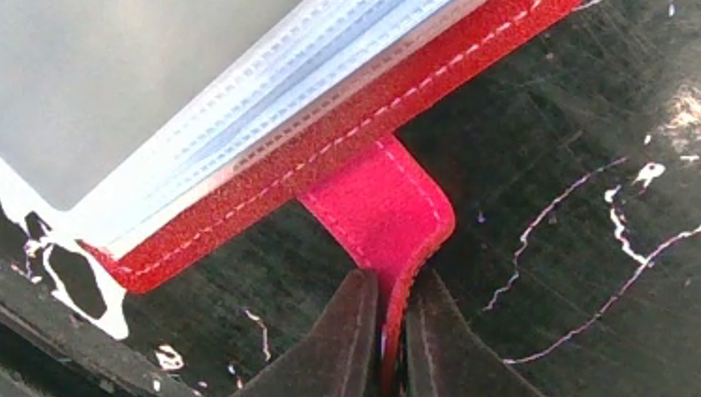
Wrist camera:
Prompt: Depth of pixel [119, 298] from the viewer?
A) 63 centimeters
B) 17 centimeters
C) 33 centimeters
Response: B) 17 centimeters

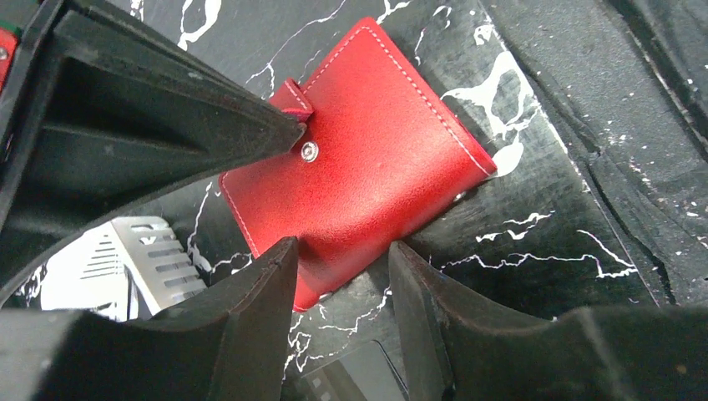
Prompt: Depth of pixel [33, 159] from the viewer?
A) 19 centimeters
B) 10 centimeters
Response: B) 10 centimeters

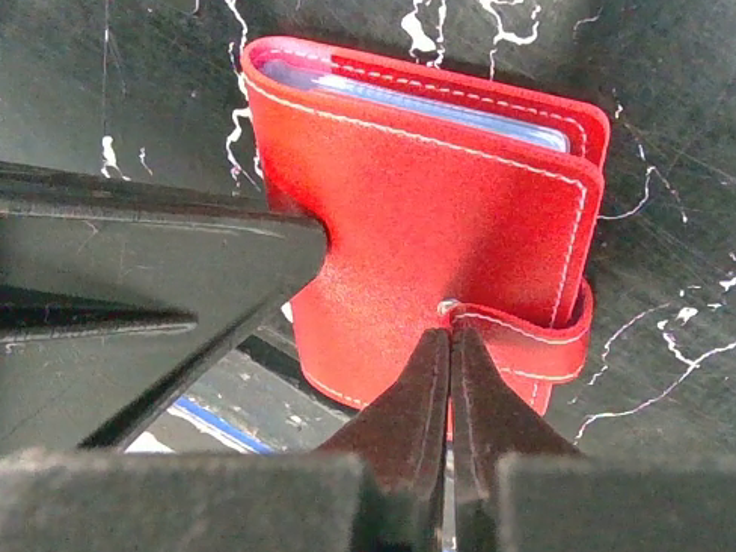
Prompt: Depth of pixel [697, 198] from the viewer?
A) 6 centimeters
B) 12 centimeters
C) 3 centimeters
Response: B) 12 centimeters

